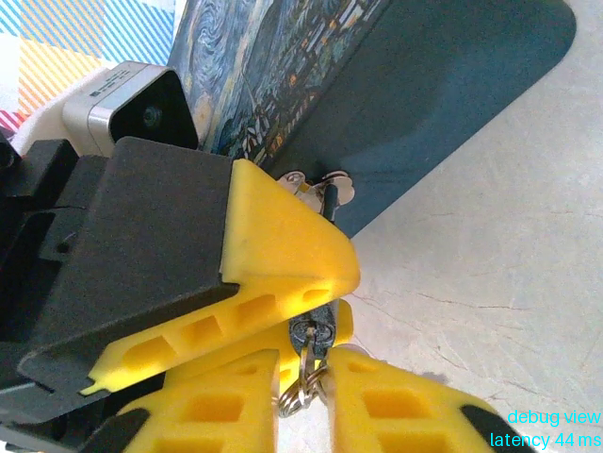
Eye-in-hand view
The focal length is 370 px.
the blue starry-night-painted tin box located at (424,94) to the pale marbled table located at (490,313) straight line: 0.08 m
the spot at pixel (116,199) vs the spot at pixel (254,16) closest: the spot at pixel (116,199)
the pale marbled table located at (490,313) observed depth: 0.13 m
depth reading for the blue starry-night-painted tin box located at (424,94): 0.11 m
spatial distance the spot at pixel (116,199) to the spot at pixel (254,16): 0.09 m
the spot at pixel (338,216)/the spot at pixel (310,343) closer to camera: the spot at pixel (310,343)
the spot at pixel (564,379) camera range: 0.11 m
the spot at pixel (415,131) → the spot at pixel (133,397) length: 0.12 m
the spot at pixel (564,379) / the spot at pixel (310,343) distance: 0.08 m
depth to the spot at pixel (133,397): 0.10 m
